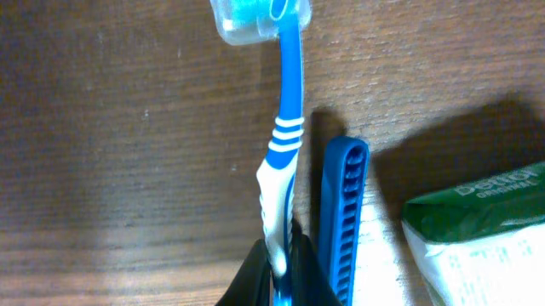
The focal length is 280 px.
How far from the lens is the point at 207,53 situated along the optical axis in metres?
0.082

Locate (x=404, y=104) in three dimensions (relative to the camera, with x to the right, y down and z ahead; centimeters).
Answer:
(4.2, -1.5, 8.5)

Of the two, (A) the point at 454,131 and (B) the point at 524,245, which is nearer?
(B) the point at 524,245

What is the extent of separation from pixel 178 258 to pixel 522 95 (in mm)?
125

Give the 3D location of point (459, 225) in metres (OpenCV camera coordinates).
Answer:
(0.050, 0.019, 0.072)

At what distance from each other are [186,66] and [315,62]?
1.53 inches

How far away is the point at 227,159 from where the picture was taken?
0.295 feet

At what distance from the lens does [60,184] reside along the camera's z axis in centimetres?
9.3

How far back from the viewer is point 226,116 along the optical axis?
8.7cm

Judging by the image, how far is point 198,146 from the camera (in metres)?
0.089

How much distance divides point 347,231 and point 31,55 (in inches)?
4.39

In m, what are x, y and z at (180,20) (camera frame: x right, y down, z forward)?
(-0.026, -0.038, 0.080)

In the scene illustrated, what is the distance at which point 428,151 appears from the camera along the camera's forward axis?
88 mm

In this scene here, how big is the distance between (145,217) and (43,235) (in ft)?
0.127

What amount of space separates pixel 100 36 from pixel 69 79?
17mm

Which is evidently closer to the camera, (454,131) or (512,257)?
(512,257)

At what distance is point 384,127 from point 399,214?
0.101ft

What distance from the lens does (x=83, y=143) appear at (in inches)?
3.52

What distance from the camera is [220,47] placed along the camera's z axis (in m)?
0.082

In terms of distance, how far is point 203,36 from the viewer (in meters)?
0.081

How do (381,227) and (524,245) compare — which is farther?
(381,227)
